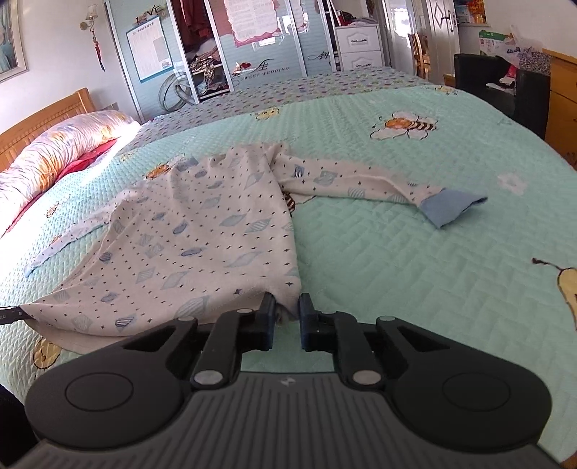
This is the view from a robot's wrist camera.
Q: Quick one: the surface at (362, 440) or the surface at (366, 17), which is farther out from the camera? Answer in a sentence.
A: The surface at (366, 17) is more distant.
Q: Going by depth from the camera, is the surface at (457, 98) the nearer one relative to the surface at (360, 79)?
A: Yes.
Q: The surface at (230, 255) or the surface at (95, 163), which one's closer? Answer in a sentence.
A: I'd say the surface at (230, 255).
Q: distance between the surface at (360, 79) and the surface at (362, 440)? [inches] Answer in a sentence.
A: That's roughly 51.2 in.
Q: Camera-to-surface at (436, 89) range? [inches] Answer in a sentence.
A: The surface at (436, 89) sits about 26.4 in away.
